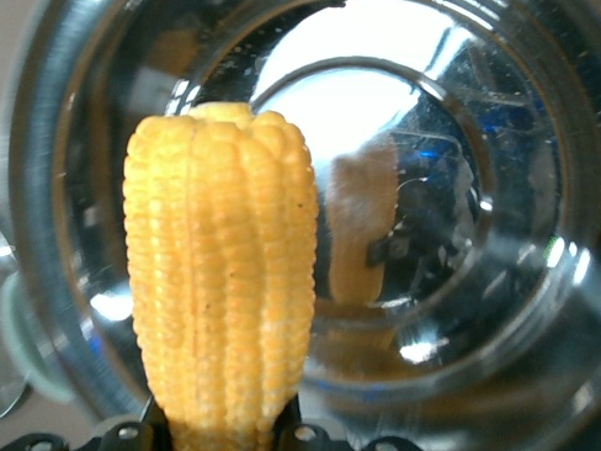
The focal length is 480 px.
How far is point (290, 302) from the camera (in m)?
0.115
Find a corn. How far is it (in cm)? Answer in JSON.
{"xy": [219, 192], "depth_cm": 10.5}
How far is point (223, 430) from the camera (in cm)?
11.9
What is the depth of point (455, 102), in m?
0.231
